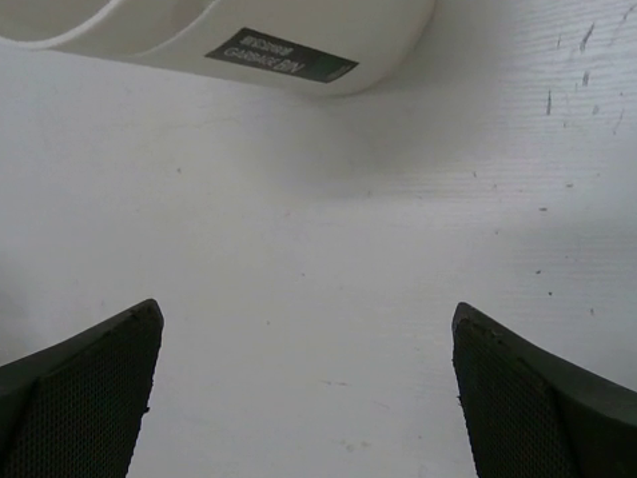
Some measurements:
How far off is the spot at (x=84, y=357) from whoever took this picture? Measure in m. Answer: 0.104 m.
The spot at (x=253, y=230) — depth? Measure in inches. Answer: 18.5 in.
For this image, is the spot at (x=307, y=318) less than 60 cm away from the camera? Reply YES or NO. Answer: YES.
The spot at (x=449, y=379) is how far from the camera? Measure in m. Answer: 0.389 m.
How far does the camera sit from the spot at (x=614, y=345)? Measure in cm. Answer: 33.0 cm.
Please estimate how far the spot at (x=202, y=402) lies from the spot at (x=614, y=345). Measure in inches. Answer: 14.7 in.
